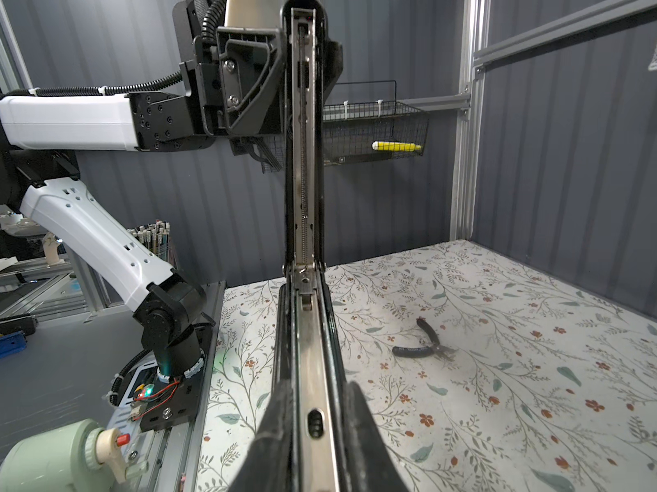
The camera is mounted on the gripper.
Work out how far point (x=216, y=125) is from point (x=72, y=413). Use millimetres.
~457 mm
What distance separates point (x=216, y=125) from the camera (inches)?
~8.5 in
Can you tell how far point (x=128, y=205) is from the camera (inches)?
~24.7 in
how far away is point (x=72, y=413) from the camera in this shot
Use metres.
~0.391 m
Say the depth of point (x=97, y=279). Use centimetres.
~63.8 cm
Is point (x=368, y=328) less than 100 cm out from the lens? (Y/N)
Y
